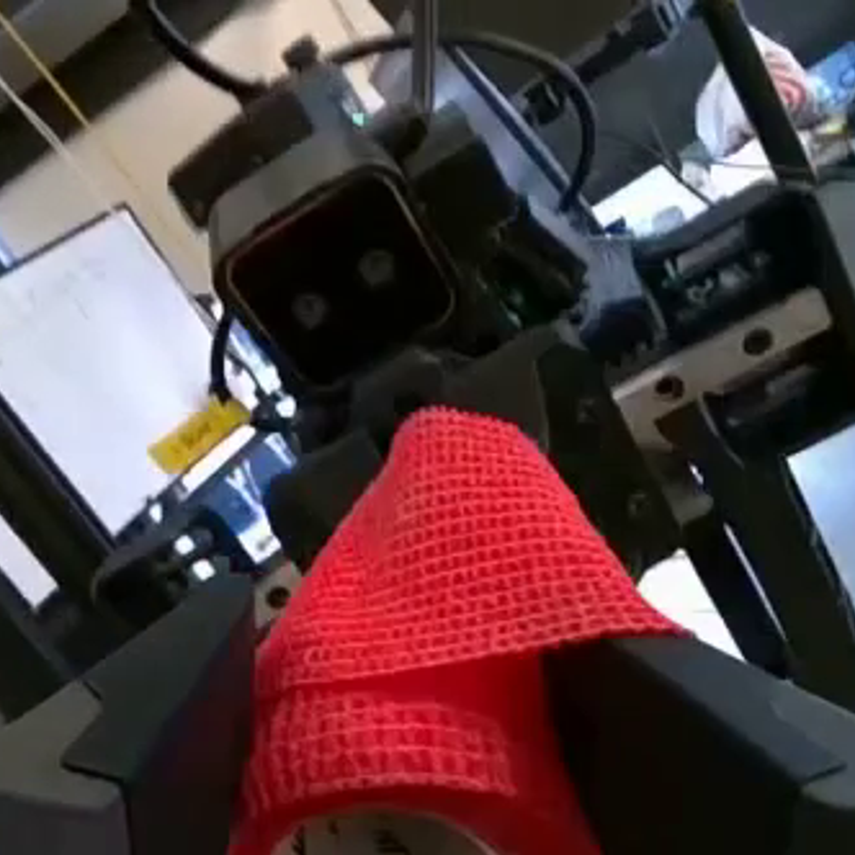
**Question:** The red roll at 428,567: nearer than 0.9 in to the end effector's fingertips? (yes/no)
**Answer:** yes

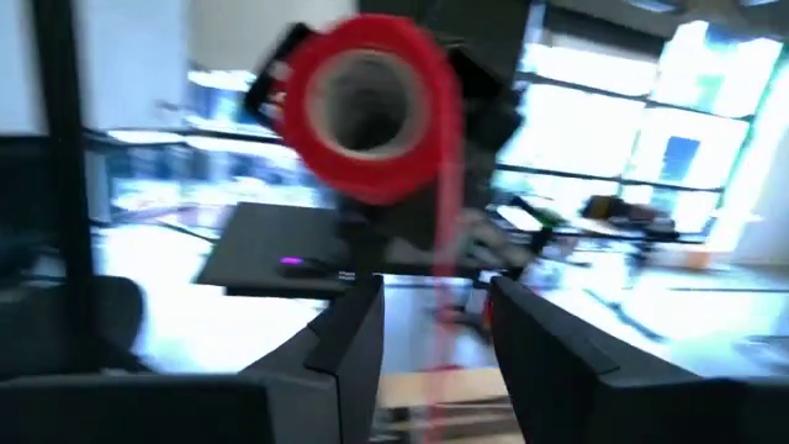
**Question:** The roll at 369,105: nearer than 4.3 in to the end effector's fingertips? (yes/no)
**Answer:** yes

